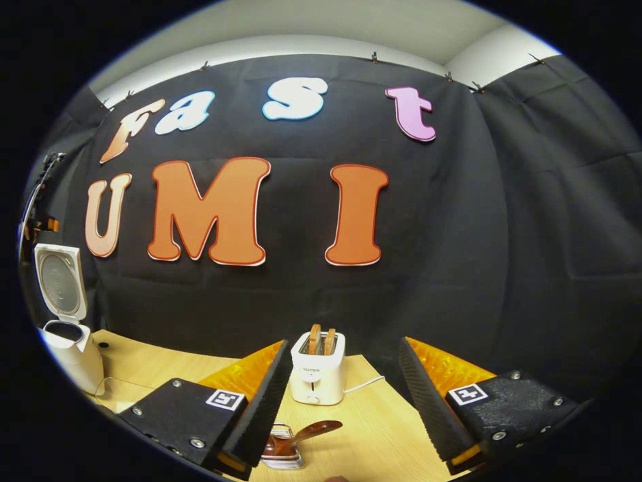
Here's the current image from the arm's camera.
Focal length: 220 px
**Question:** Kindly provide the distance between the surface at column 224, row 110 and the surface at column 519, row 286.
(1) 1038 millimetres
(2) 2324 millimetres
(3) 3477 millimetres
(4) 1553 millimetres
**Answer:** 1

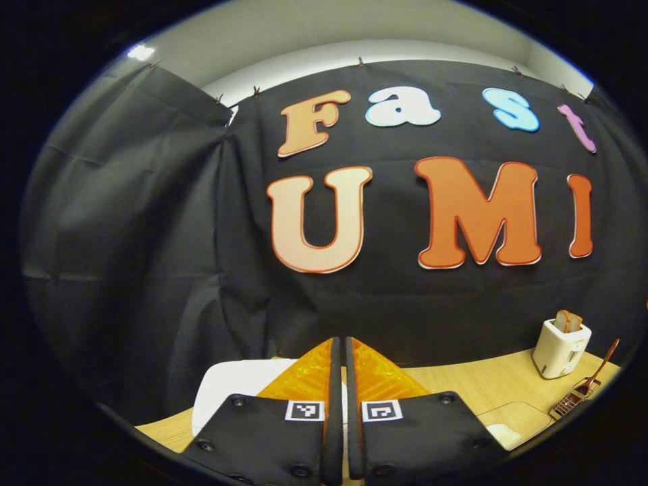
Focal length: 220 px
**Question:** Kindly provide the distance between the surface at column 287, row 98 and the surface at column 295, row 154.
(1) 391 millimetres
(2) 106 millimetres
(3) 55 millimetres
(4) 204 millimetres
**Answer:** 1

